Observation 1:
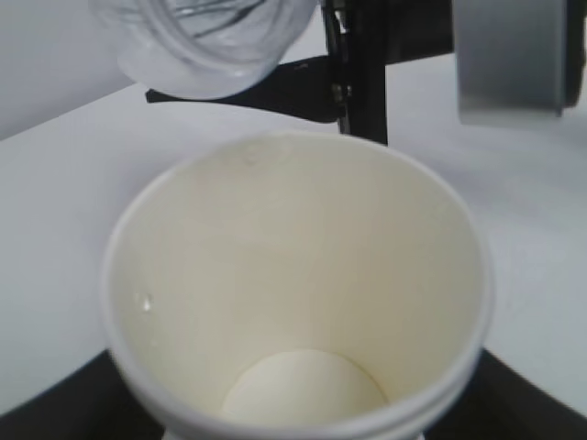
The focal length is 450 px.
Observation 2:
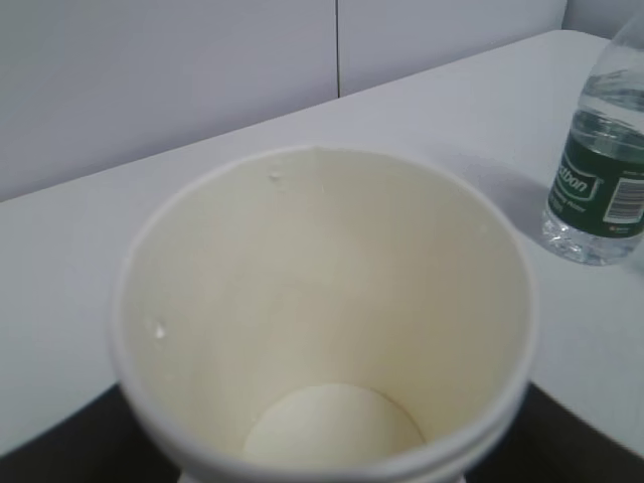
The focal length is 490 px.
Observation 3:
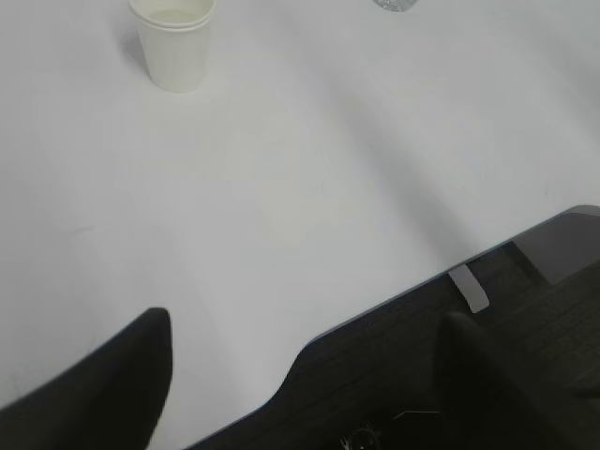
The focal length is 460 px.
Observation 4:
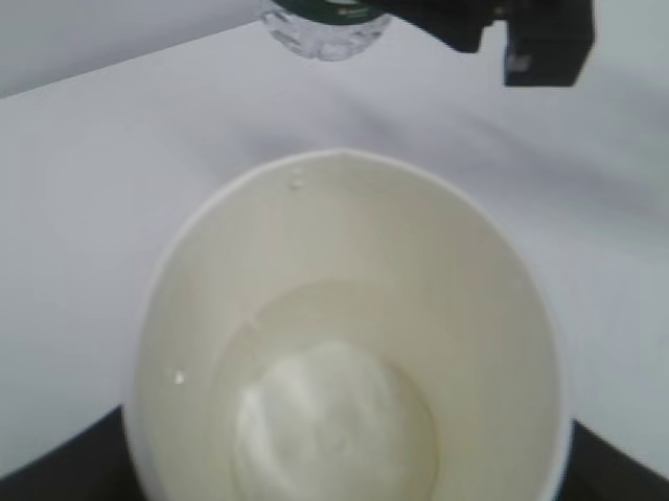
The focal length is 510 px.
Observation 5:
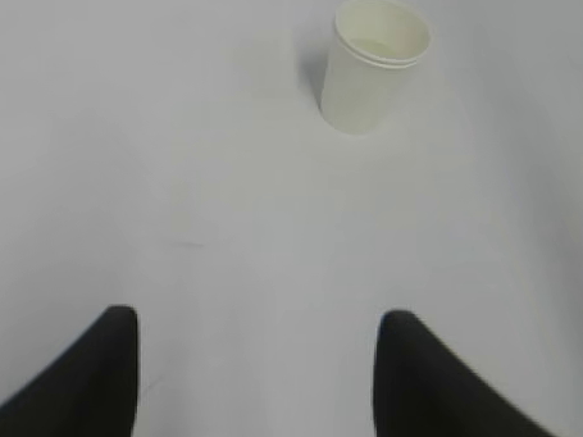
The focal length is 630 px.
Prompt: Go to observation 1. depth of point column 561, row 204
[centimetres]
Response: Depth: 28.4 cm.

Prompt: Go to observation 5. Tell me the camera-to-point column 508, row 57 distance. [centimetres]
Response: I'd say 57.3 cm.

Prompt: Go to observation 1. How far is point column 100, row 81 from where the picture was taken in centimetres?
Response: About 42.4 cm.

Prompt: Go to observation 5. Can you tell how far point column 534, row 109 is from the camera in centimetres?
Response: Approximately 53.2 cm.

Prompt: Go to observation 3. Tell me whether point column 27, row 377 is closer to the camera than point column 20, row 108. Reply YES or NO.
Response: YES

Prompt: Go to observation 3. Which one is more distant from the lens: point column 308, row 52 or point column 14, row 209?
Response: Point column 308, row 52 is the more distant one.

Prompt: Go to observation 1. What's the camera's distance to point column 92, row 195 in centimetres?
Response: The camera is 28.3 cm from point column 92, row 195.

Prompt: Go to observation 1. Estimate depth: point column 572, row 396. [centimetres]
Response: Its depth is about 19.1 cm.

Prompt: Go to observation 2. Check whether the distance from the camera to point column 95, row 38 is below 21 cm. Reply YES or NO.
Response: NO

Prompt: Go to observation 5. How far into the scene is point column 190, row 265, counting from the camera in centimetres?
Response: Looks like 37.7 cm.

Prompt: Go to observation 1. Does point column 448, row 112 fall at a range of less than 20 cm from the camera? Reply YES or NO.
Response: NO

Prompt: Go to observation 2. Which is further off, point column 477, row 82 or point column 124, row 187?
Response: Point column 477, row 82, it's more distant.

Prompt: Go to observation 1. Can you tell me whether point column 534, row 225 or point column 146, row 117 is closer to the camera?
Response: That would be point column 534, row 225.

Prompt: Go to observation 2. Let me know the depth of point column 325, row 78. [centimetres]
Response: Close to 51.2 cm.

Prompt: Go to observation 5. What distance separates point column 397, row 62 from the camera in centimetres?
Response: It's about 41.4 cm away.

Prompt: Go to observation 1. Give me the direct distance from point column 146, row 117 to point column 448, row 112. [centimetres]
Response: About 24.4 cm apart.

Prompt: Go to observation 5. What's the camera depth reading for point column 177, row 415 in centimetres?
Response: That's 32.4 cm.

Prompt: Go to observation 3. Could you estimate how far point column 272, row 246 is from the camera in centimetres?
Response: I'd say 35.2 cm.

